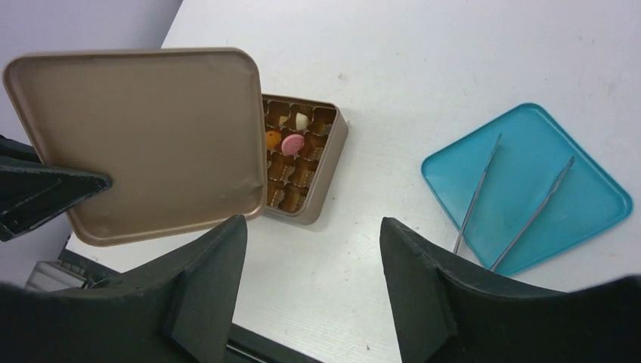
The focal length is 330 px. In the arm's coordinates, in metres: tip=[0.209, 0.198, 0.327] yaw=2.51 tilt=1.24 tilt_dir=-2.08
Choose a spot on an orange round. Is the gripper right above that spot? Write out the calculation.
Orange round: at (274, 136)
Spot straight below the gripper: (396, 273)
Error right in the picture ≈ -0.175 m
Error up in the picture ≈ 0.221 m
Picture right, in the arm's axes = (cos(yaw), sin(yaw)) = (cos(2.51), sin(2.51)) = (-0.807, 0.590)
Picture up, in the arm's axes = (-sin(yaw), cos(yaw)) = (-0.590, -0.807)
Move = error right × picture right + error up × picture up = -0.175 × (-0.807, 0.590) + 0.221 × (-0.590, -0.807) = (0.011, -0.282) m
Goal = tip + move = (0.209, 0.198) + (0.011, -0.282) = (0.220, -0.084) m
Length of the move = √(0.011² + (-0.282)²) = 0.282 m
Lined up (within 0.02 m)? 0.282 ≥ 0.02, so no
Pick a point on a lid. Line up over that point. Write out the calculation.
Lid: at (145, 117)
Spot straight below the gripper: (396, 273)
Error right in the picture ≈ -0.172 m
Error up in the picture ≈ 0.115 m
Picture right, in the arm's axes = (cos(yaw), sin(yaw)) = (cos(2.51), sin(2.51)) = (-0.807, 0.590)
Picture up, in the arm's axes = (-sin(yaw), cos(yaw)) = (-0.590, -0.807)
Move = error right × picture right + error up × picture up = -0.172 × (-0.807, 0.590) + 0.115 × (-0.590, -0.807) = (0.071, -0.194) m
Goal = tip + move = (0.209, 0.198) + (0.071, -0.194) = (0.280, 0.004) m
Length of the move = √(0.071² + (-0.194)²) = 0.207 m
Already lined up (within 0.02 m)? 0.207 ≥ 0.02, so no
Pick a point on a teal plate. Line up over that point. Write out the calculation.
Teal plate: at (588, 206)
Spot straight below the gripper: (396, 273)
Error right in the picture ≈ 0.237 m
Error up in the picture ≈ 0.072 m
Picture right, in the arm's axes = (cos(yaw), sin(yaw)) = (cos(2.51), sin(2.51)) = (-0.807, 0.590)
Picture up, in the arm's axes = (-sin(yaw), cos(yaw)) = (-0.590, -0.807)
Move = error right × picture right + error up × picture up = 0.237 × (-0.807, 0.590) + 0.072 × (-0.590, -0.807) = (-0.234, 0.082) m
Goal = tip + move = (0.209, 0.198) + (-0.234, 0.082) = (-0.025, 0.280) m
Length of the move = √((-0.234)² + 0.082²) = 0.248 m
Already lined up (within 0.02 m)? 0.248 ≥ 0.02, so no
